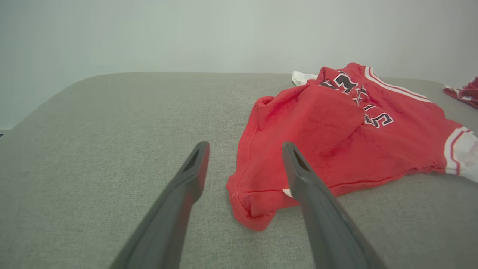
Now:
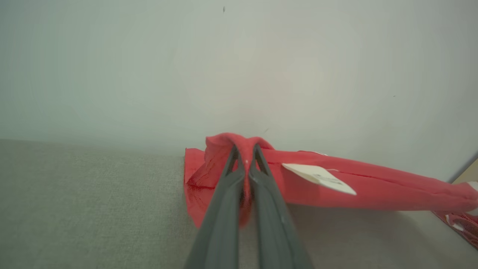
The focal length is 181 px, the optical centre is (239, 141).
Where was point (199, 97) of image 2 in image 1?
[229, 29]
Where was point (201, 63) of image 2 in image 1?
out of view
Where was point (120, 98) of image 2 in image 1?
[177, 42]
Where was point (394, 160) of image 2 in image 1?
[430, 60]
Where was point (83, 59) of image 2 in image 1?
[150, 19]
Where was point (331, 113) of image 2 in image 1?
[347, 19]
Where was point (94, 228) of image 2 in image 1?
[188, 87]
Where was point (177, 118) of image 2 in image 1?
[217, 51]
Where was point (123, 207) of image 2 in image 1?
[199, 81]
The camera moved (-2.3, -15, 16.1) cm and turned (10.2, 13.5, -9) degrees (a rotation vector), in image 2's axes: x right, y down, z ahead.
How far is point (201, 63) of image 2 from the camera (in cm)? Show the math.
Same point in image 1: out of view, so can't triangulate
Depth ~ 38.5 cm
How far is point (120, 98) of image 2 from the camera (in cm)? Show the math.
Same point in image 1: (177, 42)
Lens distortion: small
Without the rotation = (177, 42) rotated by (-10.2, -13.5, 9) degrees = (147, 61)
Shift in y = 61 - 98 = -37 px
Pixels from centre = 61 - 141 = -80 px
Depth = (focal length * move down - pixels from centre * move ahead) / shift = (181 * (-15) - (-80) * 16.1) / (-37) = (-2715 - (-1288)) / (-37) = -1427 / (-37) = 38.6 cm
